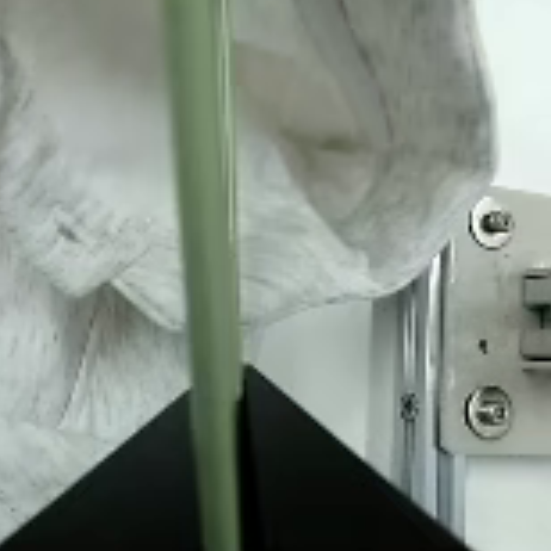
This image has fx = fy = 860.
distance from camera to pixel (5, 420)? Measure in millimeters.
approximately 208 mm
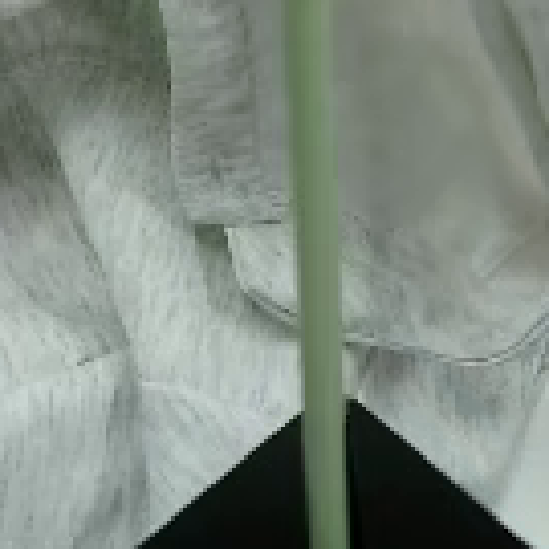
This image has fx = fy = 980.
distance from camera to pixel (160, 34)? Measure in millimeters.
approximately 297 mm
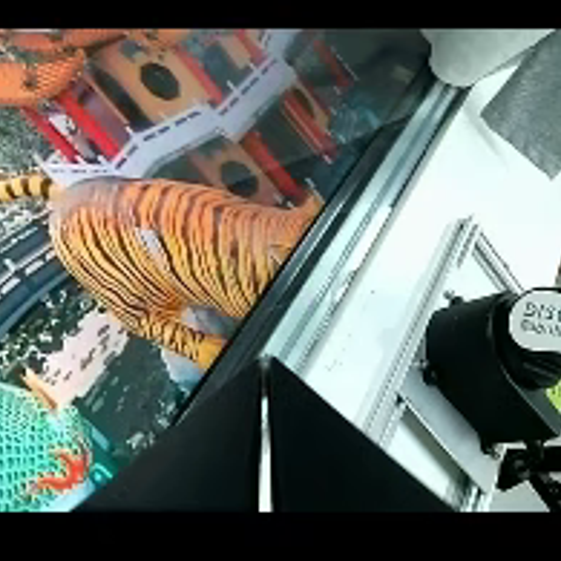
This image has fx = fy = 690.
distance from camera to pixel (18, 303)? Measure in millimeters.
approximately 399 mm
